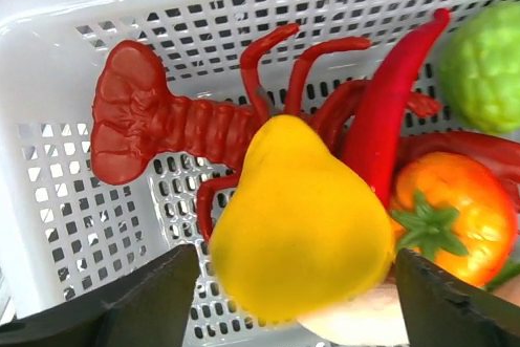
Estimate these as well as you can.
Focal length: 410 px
Question: Compared with the jaws, is the tomato on the left or the right?
Answer: right

Question: Compared with the jaws, is the green fruit at pixel (x=504, y=65) on the left or the right?
Answer: right

Question: Compared with the jaws, is the red lobster on the left or the right?
Answer: left

Question: How far should the end effector advance along its axis to be level with the red lobster? No need to be exact.
Answer: 100 millimetres

Question: Given the gripper's current pointing direction, how far ahead of the fingertips is the yellow fruit at pixel (x=300, y=228)? No need to be exact.
Answer: 14 millimetres

Question: find the forward offset of the green fruit at pixel (x=504, y=65) from the fingertips along the approach axis
No need to be exact.
Answer: 118 millimetres

